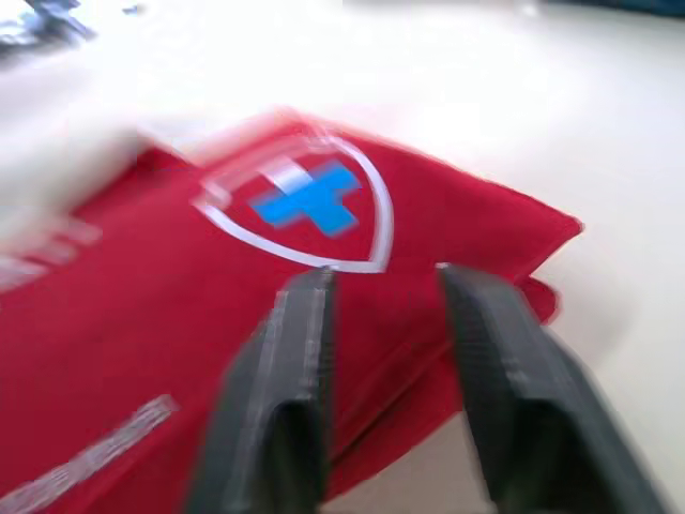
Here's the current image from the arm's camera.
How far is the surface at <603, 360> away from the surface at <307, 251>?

9.9 centimetres

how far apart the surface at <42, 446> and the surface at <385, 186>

11.6 centimetres

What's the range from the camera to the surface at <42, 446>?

9.4 centimetres

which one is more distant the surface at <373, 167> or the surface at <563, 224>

the surface at <373, 167>

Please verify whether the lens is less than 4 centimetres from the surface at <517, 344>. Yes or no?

no

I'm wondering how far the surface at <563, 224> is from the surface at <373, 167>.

6.4 centimetres

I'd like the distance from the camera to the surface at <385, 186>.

14.1 centimetres

